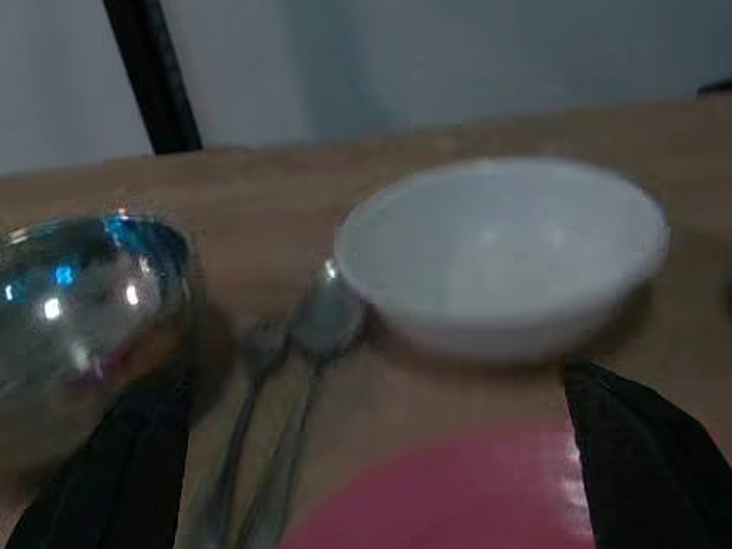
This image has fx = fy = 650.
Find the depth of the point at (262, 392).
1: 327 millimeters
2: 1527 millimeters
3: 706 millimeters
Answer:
1
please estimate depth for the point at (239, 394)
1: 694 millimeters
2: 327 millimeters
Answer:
2
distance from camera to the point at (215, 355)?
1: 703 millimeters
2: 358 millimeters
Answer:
2
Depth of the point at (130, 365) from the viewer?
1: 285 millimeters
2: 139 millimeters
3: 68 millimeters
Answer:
1
